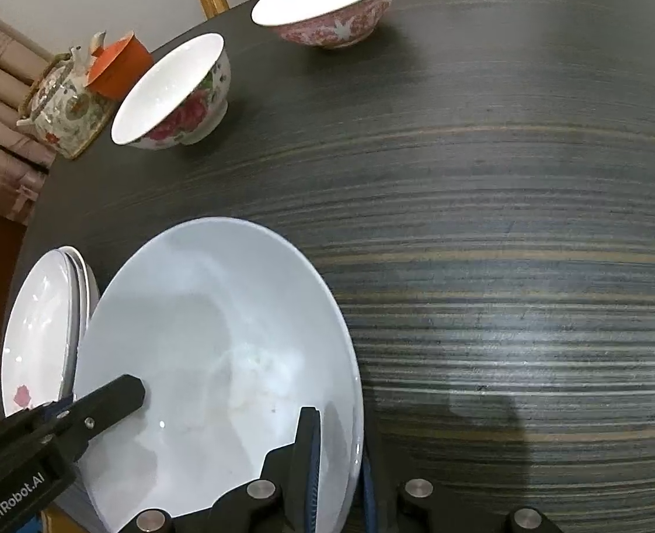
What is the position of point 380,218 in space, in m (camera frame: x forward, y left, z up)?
(0.179, -0.026, 0.024)

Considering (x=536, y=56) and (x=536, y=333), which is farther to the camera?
(x=536, y=56)

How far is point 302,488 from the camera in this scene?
74mm

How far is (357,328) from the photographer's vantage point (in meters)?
0.16

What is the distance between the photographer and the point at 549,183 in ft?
0.50

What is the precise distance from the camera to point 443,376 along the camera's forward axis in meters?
0.14

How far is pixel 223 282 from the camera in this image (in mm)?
150

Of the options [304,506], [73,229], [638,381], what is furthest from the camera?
[73,229]

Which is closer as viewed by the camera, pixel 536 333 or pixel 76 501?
pixel 536 333

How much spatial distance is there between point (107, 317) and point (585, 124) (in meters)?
0.27

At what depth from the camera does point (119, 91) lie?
0.35 m

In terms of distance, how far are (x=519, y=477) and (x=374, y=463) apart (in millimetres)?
79

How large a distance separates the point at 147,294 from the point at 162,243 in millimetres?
28

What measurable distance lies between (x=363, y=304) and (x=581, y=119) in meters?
0.17

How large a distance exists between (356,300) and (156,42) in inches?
26.46

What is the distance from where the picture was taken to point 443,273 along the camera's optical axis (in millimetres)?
156

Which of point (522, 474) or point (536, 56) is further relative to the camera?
point (536, 56)

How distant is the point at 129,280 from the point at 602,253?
0.724ft

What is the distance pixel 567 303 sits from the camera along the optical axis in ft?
0.43

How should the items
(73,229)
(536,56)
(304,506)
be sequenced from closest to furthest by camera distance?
(304,506)
(536,56)
(73,229)

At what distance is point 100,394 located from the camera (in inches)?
5.40

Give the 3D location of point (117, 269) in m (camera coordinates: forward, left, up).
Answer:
(0.258, 0.171, 0.003)

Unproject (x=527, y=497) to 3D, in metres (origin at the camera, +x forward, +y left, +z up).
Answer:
(0.107, -0.082, -0.090)
